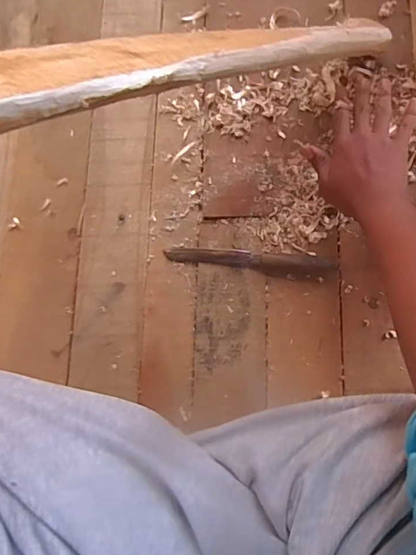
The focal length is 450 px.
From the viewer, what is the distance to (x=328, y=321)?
52.6 centimetres

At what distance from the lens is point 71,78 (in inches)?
10.14

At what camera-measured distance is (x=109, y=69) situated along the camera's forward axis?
0.277 m

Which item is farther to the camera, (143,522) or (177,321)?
(177,321)

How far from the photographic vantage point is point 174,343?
1.802 ft

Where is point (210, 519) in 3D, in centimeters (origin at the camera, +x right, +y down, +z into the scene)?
(0.4, 18.8, 35.6)

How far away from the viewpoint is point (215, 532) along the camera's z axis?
352 millimetres

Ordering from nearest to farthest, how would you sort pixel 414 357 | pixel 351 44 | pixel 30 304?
1. pixel 414 357
2. pixel 351 44
3. pixel 30 304

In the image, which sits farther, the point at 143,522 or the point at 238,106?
the point at 238,106

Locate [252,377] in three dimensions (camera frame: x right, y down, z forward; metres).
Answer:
(0.055, 0.118, 0.528)

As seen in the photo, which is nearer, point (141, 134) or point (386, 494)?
point (386, 494)

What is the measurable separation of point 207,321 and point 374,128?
296mm

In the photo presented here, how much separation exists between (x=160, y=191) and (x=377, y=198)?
27.8cm

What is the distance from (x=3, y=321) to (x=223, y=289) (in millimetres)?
268

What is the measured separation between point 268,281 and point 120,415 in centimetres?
22.9

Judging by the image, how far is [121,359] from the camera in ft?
1.811

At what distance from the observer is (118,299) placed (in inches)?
22.25

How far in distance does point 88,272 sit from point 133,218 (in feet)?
0.280

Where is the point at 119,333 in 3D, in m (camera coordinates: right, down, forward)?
(-0.103, 0.068, 0.558)

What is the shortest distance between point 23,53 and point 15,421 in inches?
10.25

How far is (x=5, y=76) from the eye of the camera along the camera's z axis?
0.799 ft

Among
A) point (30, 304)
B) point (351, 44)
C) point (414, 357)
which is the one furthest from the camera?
point (30, 304)

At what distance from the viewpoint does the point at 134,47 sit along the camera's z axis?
1.023ft
